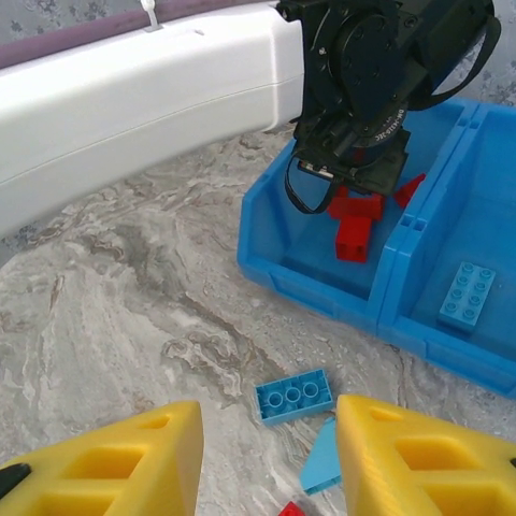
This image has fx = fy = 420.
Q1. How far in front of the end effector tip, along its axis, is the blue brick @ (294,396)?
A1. Approx. 8.5 in.

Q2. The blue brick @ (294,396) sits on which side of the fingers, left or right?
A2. Right.

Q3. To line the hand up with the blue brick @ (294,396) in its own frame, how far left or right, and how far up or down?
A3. Right: 1.0 in, down: 7.7 in.

